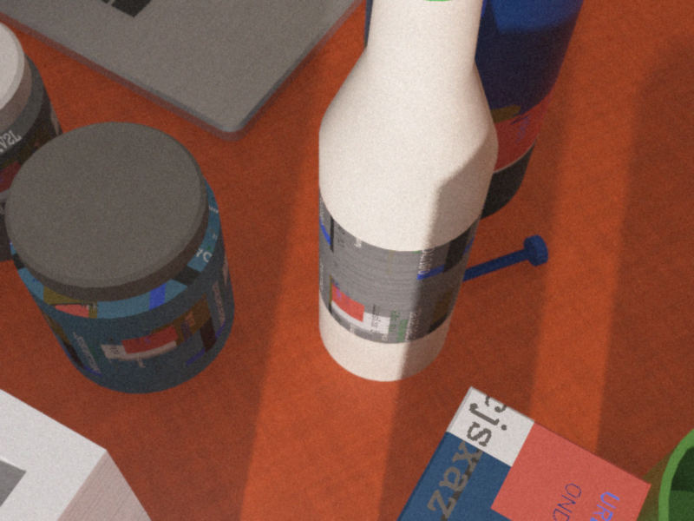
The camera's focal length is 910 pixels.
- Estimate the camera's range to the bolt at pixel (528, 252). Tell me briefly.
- Estimated at 0.432 metres.
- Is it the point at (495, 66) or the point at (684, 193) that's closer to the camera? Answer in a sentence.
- Pretty sure it's the point at (495, 66).
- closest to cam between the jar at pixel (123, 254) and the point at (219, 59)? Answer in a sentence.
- The nearer one is the jar at pixel (123, 254).
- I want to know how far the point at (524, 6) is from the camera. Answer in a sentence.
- It's about 0.325 metres away.
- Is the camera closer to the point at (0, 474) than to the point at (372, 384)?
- yep
